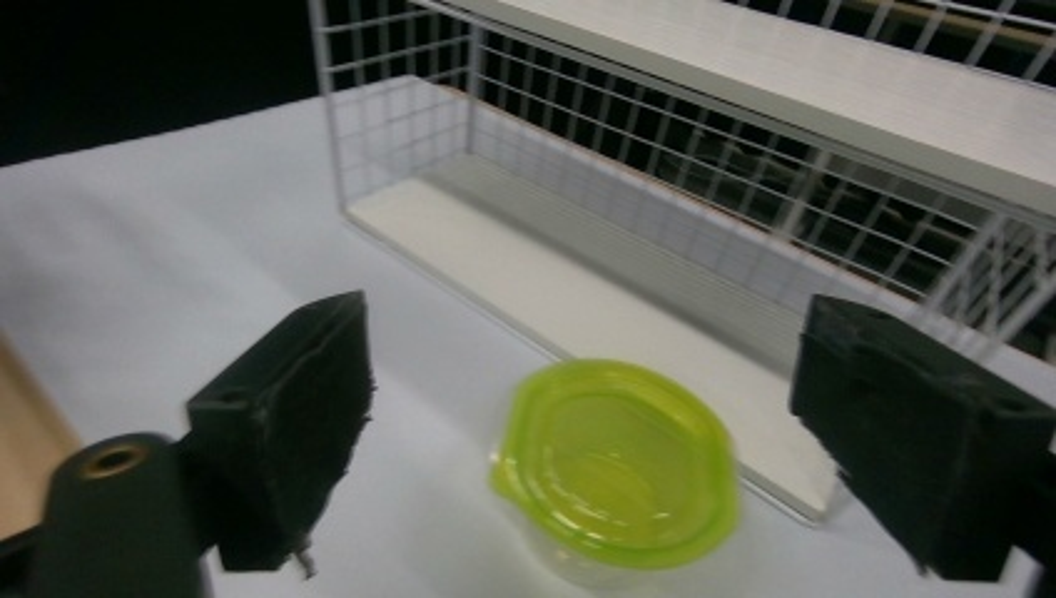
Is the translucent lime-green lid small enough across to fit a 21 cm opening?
yes
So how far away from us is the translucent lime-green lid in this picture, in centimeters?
24.5
